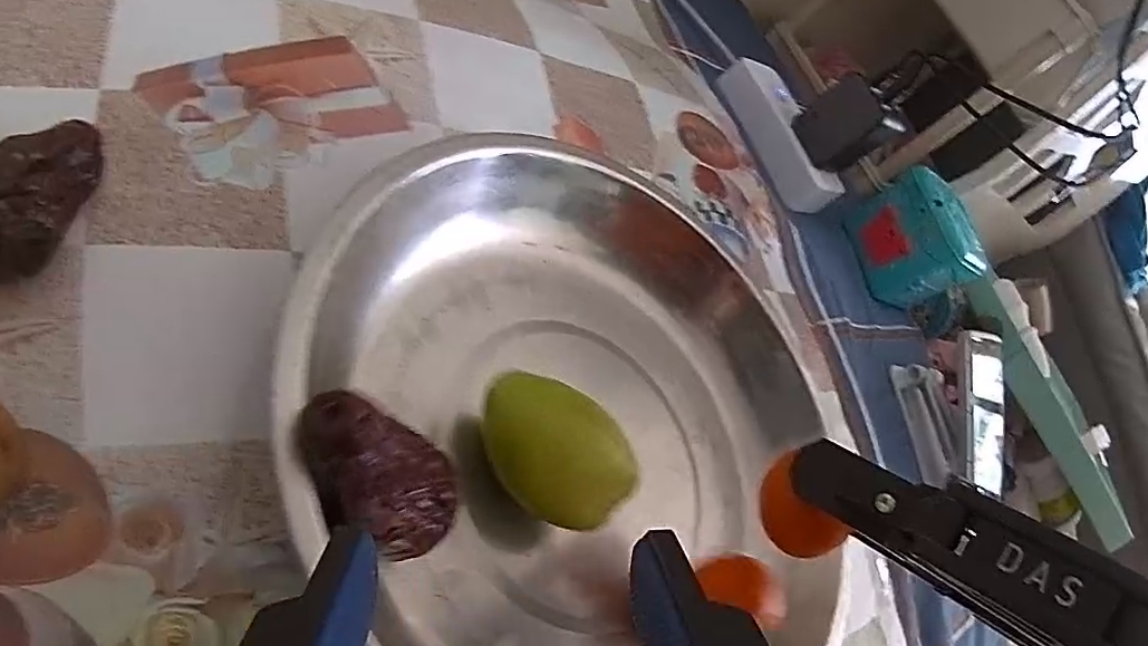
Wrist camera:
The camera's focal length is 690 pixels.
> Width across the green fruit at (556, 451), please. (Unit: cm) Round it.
Around 5 centimetres across.
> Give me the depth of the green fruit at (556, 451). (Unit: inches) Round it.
8 inches from the camera.
